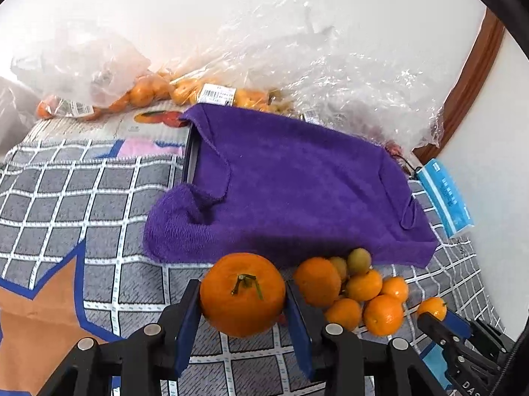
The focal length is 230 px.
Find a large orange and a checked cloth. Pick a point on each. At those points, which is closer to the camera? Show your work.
Large orange: at (243, 294), depth ≈ 9.3 cm
Checked cloth: at (59, 200), depth ≈ 18.1 cm
Compare the depths: 9.3 < 18.1
Answer: large orange
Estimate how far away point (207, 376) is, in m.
0.13
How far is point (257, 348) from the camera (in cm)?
15.6
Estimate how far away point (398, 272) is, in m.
0.23
